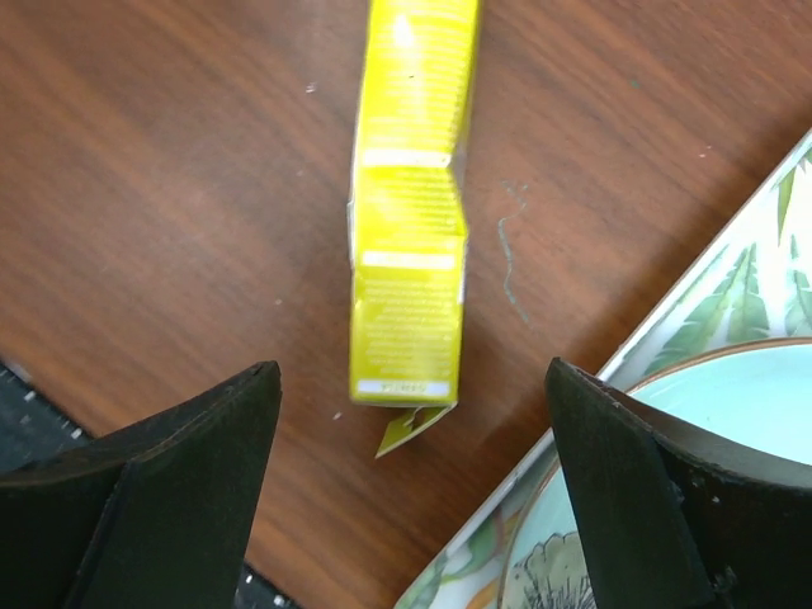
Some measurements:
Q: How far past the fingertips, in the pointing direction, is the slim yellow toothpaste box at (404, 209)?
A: Roughly 1.3 inches ahead of the tips.
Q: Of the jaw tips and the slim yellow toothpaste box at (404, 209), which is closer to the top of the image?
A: The slim yellow toothpaste box at (404, 209) is closer to the top edge than the jaw tips.
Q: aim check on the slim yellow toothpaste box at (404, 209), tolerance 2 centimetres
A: No.
